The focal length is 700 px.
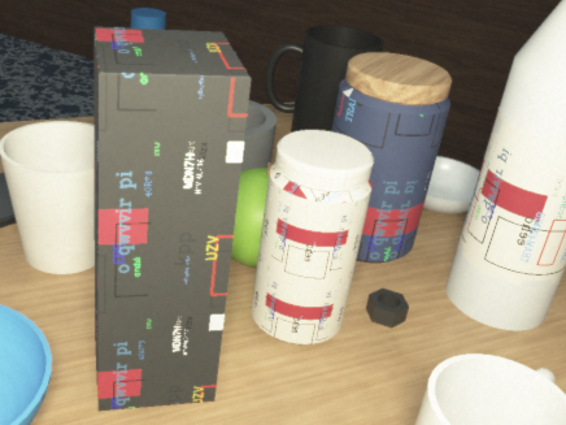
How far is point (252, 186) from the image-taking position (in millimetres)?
508

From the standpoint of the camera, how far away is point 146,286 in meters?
0.361

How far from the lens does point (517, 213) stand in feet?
1.562

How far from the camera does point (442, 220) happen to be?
0.650 meters

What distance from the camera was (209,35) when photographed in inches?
14.31

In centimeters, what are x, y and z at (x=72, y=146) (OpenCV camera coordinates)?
(-16.1, -5.1, 52.4)

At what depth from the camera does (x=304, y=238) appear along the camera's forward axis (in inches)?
16.70

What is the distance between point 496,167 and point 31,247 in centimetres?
33.0

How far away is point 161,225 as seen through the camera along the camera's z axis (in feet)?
1.129

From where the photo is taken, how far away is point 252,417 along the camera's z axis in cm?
41.1

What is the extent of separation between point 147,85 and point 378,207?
274mm

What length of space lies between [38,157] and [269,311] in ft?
0.696

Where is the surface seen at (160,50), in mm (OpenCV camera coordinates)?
(-59, -79, 333)

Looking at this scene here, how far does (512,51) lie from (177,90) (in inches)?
102.38

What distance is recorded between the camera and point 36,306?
47.0 cm

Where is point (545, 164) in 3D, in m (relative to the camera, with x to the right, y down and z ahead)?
(0.168, -0.031, 0.454)
